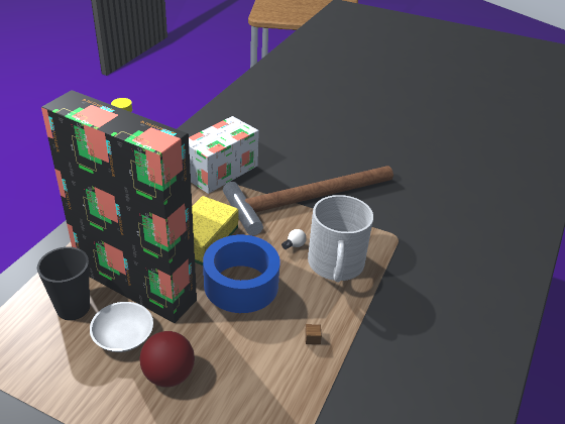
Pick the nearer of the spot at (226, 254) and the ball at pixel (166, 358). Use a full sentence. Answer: From the camera's viewpoint, the closer of the spot at (226, 254) and the ball at pixel (166, 358) is the ball at pixel (166, 358).
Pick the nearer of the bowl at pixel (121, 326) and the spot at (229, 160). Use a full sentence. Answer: From the camera's viewpoint, the closer of the bowl at pixel (121, 326) and the spot at (229, 160) is the bowl at pixel (121, 326).
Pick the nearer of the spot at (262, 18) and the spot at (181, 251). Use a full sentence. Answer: From the camera's viewpoint, the closer of the spot at (262, 18) and the spot at (181, 251) is the spot at (181, 251).
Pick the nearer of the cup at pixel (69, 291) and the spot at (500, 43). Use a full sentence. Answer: From the camera's viewpoint, the closer of the cup at pixel (69, 291) and the spot at (500, 43) is the cup at pixel (69, 291).
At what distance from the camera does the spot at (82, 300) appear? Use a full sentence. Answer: The distance from the camera to the spot at (82, 300) is 79.6 cm.
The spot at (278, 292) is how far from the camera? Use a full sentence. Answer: The range from the camera to the spot at (278, 292) is 87.4 cm.
